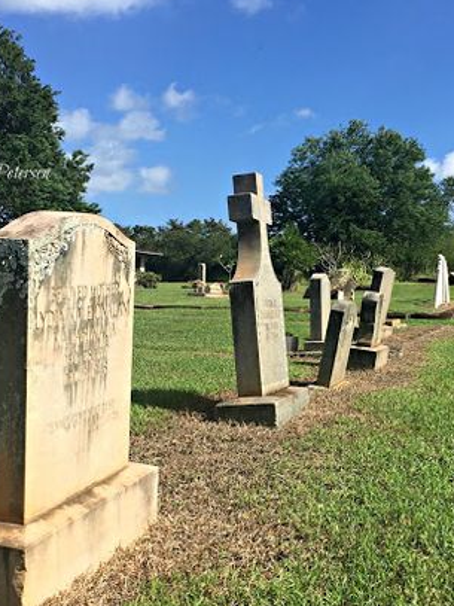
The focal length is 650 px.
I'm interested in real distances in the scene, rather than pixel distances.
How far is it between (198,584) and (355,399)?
4634 millimetres

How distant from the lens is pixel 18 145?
4282 centimetres

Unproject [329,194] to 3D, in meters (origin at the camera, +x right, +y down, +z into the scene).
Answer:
(7.81, -8.19, 50.19)

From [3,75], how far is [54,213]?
47.6 meters

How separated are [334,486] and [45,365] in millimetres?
2194

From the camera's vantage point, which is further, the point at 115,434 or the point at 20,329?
the point at 115,434

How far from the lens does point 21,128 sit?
4563 cm

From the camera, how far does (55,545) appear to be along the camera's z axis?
8.65 ft

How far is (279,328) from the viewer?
6.97 metres

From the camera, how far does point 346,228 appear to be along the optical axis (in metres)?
49.7

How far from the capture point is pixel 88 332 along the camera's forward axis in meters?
3.17

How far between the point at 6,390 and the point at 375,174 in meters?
52.6

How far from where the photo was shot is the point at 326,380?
7.93 m

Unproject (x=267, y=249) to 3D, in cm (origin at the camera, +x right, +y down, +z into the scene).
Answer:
(43, -57, 704)

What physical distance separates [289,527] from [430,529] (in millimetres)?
749

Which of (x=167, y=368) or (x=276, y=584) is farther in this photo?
(x=167, y=368)

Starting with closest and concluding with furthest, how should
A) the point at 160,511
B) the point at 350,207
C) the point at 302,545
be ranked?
1. the point at 302,545
2. the point at 160,511
3. the point at 350,207

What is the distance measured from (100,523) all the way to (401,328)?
50.1 ft

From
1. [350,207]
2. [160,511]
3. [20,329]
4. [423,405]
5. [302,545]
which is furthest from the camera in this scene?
[350,207]

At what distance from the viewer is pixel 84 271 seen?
3090mm

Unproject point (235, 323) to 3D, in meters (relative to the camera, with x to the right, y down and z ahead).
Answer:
(0.09, 0.21, 6.56)

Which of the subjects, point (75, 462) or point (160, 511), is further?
point (160, 511)

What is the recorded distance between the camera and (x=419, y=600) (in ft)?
8.64
